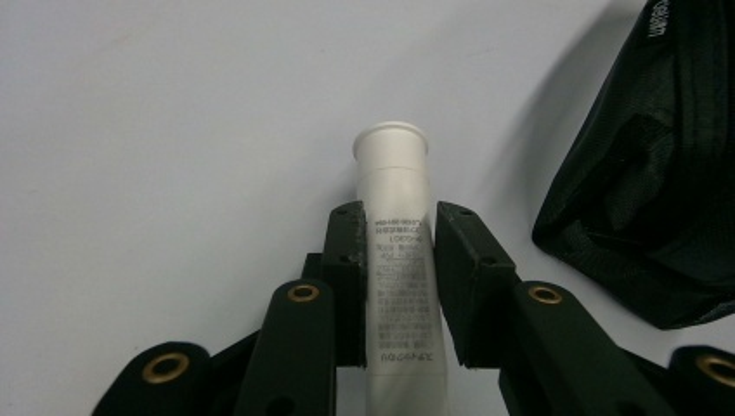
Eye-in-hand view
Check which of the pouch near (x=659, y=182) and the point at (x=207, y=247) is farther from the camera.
point at (x=207, y=247)

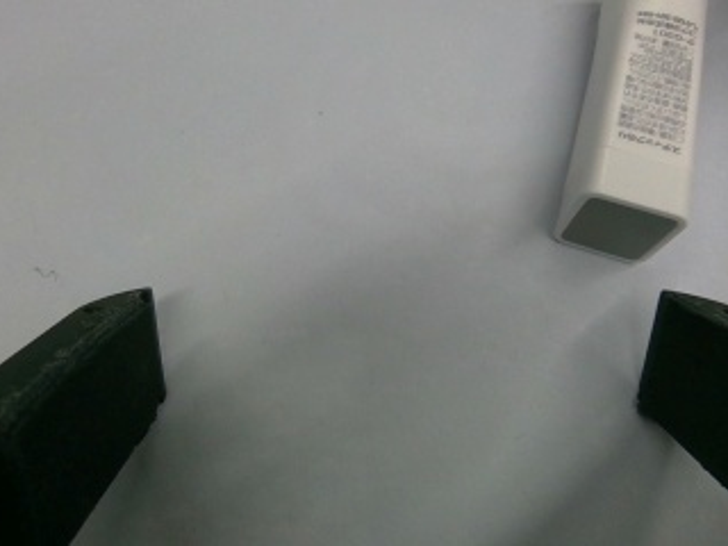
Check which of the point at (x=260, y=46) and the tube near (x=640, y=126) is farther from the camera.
point at (x=260, y=46)

